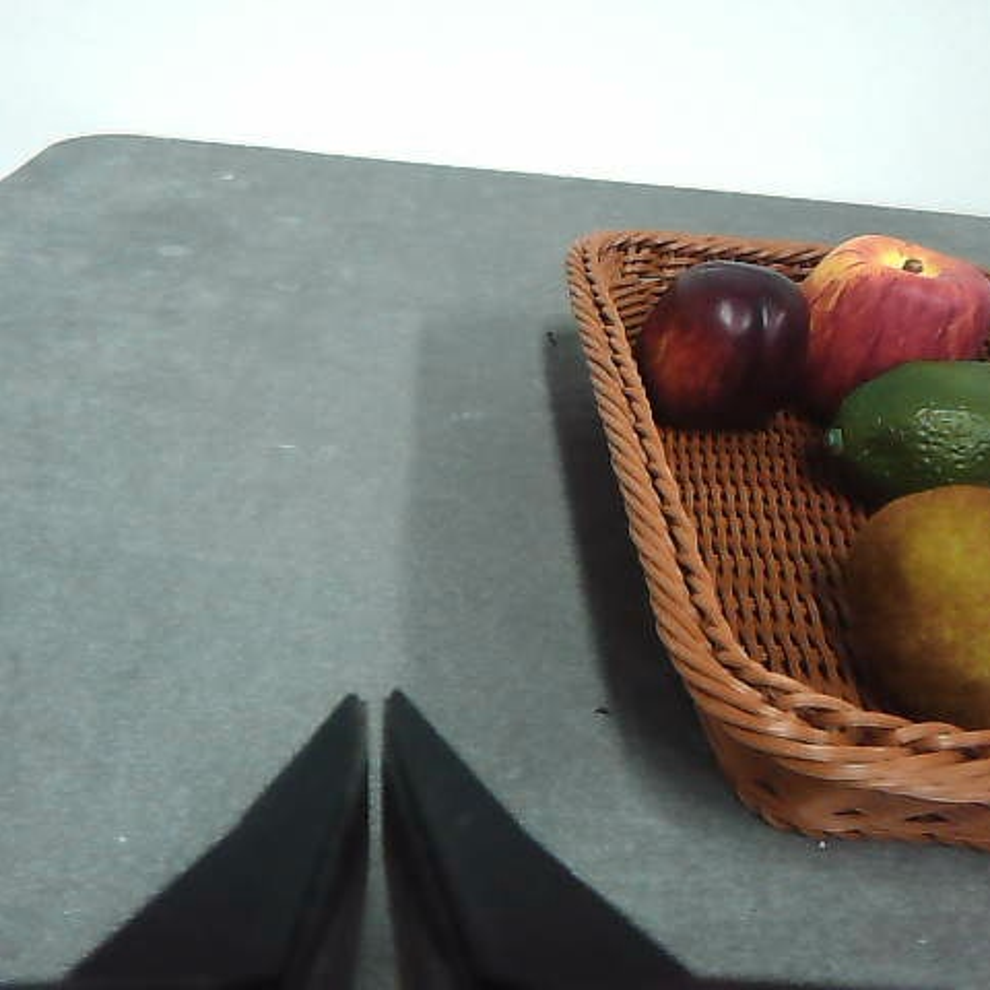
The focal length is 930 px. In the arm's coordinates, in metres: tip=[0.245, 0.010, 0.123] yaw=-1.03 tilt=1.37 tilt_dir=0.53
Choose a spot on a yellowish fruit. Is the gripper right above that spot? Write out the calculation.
Yellowish fruit: at (939, 603)
Where the gripper would land: below the image
Gap right in the image: about 0.153 m
Gap up in the image: about 0.109 m
Image right, in the arm's axes = (cos(yaw), sin(yaw)) = (cos(-1.03), sin(-1.03)) = (0.515, -0.857)
Image up, in the arm's axes = (-sin(yaw), cos(yaw)) = (0.857, 0.515)
Move = gap right * image right + gap up * image up = 0.153 * (0.515, -0.857) + 0.109 * (0.857, 0.515) = (0.172, -0.075) m
Goal = tip + move = (0.245, 0.010) + (0.172, -0.075) = (0.417, -0.065) m
Length of the move = sqrt(0.172^2 + (-0.075)^2) = 0.188 m
Lined up (within 0.02 m)? 0.188 >= 0.02, so no
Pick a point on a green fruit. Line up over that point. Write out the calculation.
Green fruit: at (937, 423)
Where the gripper would land: below the image
Gap right in the image: about 0.187 m
Gap up in the image: about 0.187 m
Image right, in the arm's axes = (cos(yaw), sin(yaw)) = (cos(-1.03), sin(-1.03)) = (0.515, -0.857)
Image up, in the arm's axes = (-sin(yaw), cos(yaw)) = (0.857, 0.515)
Move = gap right * image right + gap up * image up = 0.187 * (0.515, -0.857) + 0.187 * (0.857, 0.515) = (0.257, -0.064) m
Goal = tip + move = (0.245, 0.010) + (0.257, -0.064) = (0.502, -0.054) m
Length of the move = sqrt(0.257^2 + (-0.064)^2) = 0.265 m
Lined up before moving (within 0.02 m)? 0.265 >= 0.02, so no
